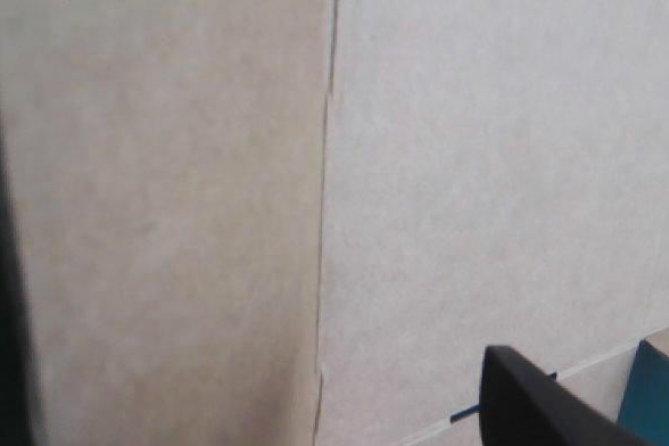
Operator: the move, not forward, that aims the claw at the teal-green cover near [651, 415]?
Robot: The offset is 16.3 cm to the right and 11.7 cm down.
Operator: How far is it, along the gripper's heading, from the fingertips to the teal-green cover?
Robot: The teal-green cover: 14.4 cm.
